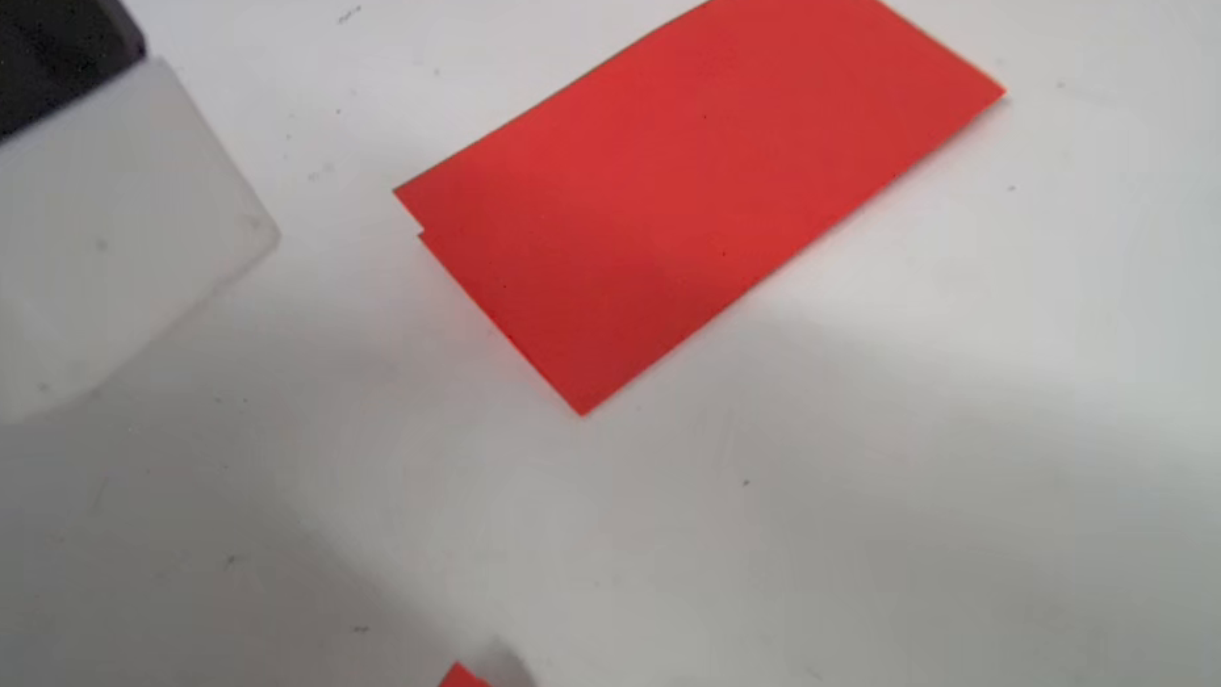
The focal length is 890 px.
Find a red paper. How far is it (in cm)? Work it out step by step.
Location: (686, 166)
Opposite edges: (627, 50), (785, 261)
Apparent span = √((785 - 627)² + (261 - 50)²) = 264 px
True span ≈ 7.0 cm
Depth = focal length · true span / apparent span = 890 · 7.0 / 264 = 23.6 cm
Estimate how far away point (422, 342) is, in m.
0.210
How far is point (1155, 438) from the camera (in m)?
0.172
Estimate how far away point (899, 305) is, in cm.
20.1
